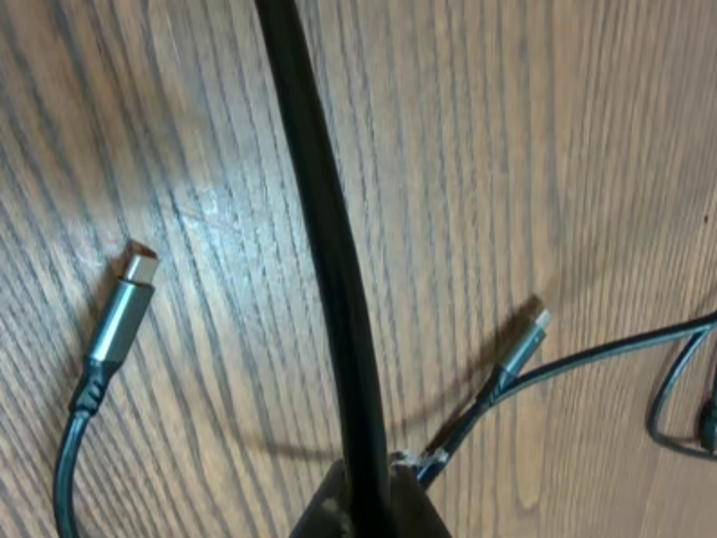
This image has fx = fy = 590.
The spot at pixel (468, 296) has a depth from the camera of 21 centimeters.
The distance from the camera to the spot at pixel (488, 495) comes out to 27 centimeters.
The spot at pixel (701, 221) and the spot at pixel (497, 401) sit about 12 centimeters from each other.
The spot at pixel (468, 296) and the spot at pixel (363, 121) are 8 centimeters apart.
